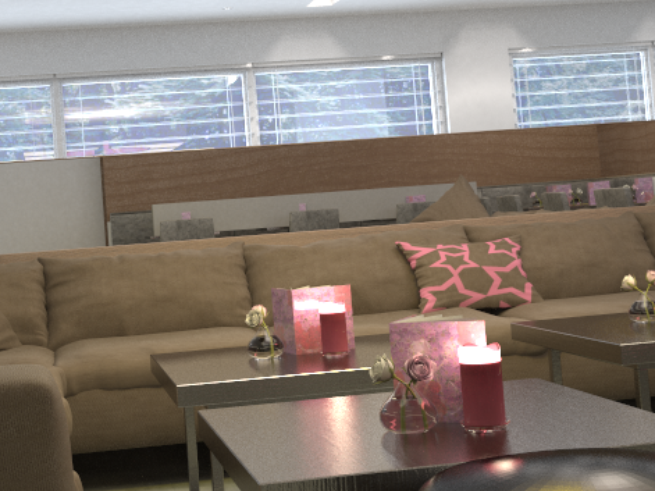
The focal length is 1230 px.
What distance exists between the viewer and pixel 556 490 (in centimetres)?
139

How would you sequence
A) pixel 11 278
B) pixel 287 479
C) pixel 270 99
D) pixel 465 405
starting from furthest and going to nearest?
pixel 270 99
pixel 11 278
pixel 465 405
pixel 287 479

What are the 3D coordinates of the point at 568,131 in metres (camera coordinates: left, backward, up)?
(-0.90, -4.69, 0.43)

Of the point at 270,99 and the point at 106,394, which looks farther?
the point at 270,99

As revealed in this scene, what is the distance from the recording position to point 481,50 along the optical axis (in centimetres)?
1144

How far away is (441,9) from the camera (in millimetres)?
11231

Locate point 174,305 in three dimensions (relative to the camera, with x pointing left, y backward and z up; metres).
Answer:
(0.50, -4.00, -0.19)

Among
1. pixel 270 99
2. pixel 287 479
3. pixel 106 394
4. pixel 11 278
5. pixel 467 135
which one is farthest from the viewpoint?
pixel 270 99

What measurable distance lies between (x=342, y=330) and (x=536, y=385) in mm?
739

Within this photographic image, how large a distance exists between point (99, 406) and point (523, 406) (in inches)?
66.2

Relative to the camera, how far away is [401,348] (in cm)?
202

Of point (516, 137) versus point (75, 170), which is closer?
point (75, 170)

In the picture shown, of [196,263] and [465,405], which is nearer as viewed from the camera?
[465,405]

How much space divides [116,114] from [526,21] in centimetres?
391

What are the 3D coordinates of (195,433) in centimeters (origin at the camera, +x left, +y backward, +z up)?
(34, -320, -48)

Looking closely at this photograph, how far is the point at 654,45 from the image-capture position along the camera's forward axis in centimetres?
1192

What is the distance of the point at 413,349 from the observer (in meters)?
2.02

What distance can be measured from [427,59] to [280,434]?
9700mm

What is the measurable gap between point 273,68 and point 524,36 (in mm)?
2389

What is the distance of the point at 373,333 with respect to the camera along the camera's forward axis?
145 inches

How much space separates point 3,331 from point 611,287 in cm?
205

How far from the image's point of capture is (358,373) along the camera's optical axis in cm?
271

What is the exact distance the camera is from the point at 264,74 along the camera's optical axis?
1114 cm
